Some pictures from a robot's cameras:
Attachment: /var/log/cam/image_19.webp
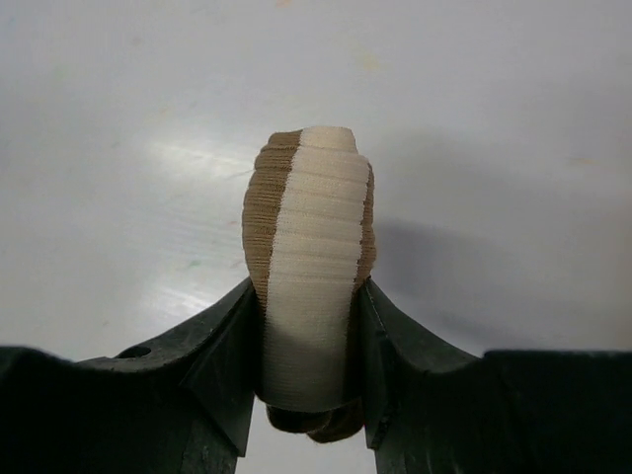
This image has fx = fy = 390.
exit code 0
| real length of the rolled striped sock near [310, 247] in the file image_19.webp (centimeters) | 8.8 |
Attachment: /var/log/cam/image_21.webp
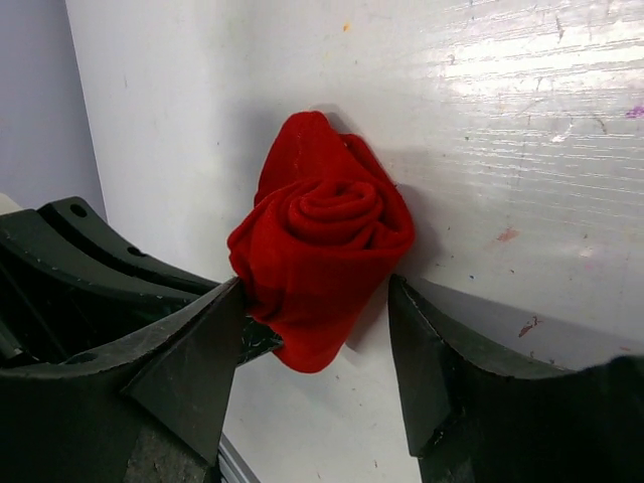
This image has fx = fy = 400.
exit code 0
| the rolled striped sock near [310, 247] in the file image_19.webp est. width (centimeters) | 3.8 |
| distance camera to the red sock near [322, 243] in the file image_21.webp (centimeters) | 12.7 |
